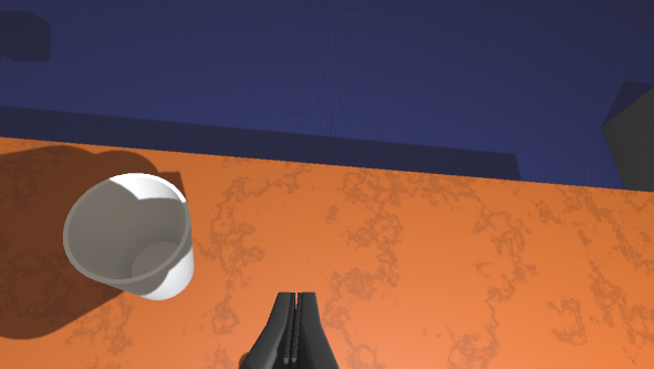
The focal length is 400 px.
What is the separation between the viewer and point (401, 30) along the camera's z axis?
155.8 cm

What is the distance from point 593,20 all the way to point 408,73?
1006 mm

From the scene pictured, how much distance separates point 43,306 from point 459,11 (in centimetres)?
175.4

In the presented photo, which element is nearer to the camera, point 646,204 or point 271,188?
point 271,188

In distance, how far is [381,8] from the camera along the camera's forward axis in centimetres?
160.1

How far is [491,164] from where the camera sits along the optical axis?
1.32 m

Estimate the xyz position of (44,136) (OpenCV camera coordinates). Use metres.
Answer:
(-0.795, -0.134, 1.120)

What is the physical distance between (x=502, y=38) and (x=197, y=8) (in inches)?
47.33

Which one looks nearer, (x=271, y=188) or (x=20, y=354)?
(x=20, y=354)

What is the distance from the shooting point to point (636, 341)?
1.364 ft

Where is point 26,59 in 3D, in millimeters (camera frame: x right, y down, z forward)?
(-929, -386, 1230)

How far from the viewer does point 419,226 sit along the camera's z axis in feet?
1.44

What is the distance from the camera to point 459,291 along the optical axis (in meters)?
0.41

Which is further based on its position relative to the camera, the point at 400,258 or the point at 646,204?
the point at 646,204

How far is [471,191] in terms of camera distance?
47.2 centimetres

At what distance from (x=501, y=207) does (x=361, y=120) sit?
0.89m

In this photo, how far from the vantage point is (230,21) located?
143.9cm
